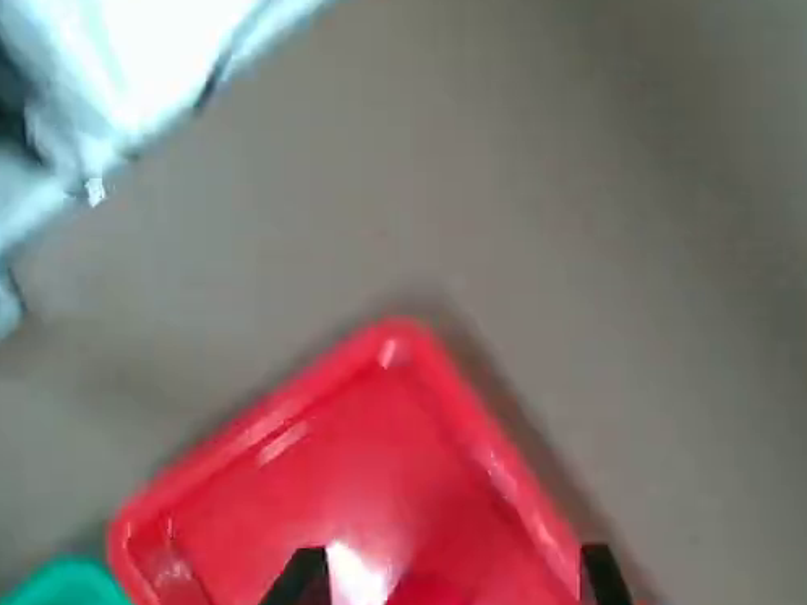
* **gripper advance needed to reach the red tray at (378,461) (centimeters):** 25.4
* **the red tray at (378,461) left or right of hand:** left
